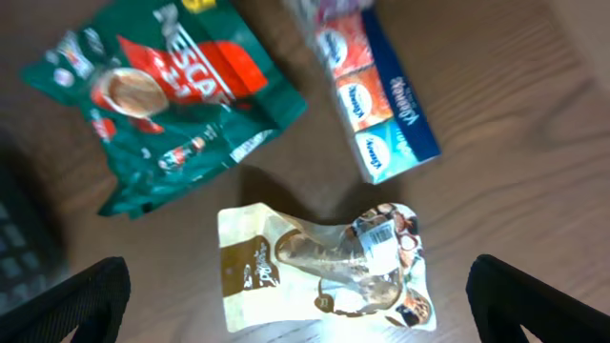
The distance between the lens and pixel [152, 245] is 37.3 cm.
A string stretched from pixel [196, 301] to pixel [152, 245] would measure 8.7 cm.
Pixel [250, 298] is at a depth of 35.6 cm.
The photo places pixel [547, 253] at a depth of 33.9 cm.
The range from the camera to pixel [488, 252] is 34.4 cm.
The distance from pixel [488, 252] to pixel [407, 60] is 23.2 cm.
